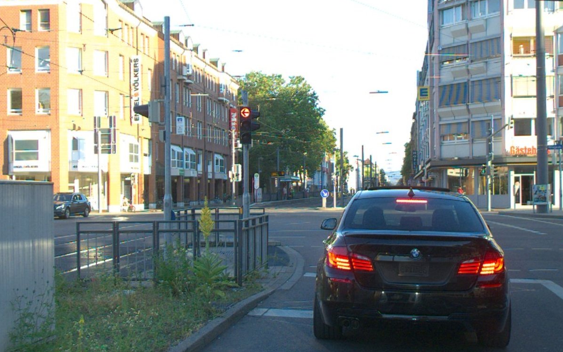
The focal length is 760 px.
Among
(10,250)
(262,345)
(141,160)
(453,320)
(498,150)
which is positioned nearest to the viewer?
(10,250)

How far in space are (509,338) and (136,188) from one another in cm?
6508

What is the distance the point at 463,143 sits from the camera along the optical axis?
6177 centimetres

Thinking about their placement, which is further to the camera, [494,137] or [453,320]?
[494,137]

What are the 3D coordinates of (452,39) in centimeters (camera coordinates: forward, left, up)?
(6252, -1401, 1062)

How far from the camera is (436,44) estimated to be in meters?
63.5

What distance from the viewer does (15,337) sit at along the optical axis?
482cm

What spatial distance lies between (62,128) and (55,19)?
8481 mm

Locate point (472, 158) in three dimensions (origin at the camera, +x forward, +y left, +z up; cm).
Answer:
(6085, -1521, 135)

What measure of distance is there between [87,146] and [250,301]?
56.0m

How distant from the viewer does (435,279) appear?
657 cm

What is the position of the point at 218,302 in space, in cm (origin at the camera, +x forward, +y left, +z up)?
(972, 80, -153)

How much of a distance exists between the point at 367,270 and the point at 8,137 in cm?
6084

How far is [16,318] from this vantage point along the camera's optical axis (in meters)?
4.75

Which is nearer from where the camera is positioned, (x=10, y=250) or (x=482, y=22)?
(x=10, y=250)

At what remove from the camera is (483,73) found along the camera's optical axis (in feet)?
197

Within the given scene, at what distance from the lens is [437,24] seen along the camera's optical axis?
209 feet

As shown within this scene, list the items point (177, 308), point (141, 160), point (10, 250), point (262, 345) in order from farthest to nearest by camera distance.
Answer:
point (141, 160), point (177, 308), point (262, 345), point (10, 250)

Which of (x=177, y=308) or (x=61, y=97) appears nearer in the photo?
(x=177, y=308)

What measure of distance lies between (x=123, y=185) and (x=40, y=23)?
1873 cm

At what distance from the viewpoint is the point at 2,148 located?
6274cm

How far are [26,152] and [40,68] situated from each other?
886cm

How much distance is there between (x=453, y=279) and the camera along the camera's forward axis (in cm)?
649
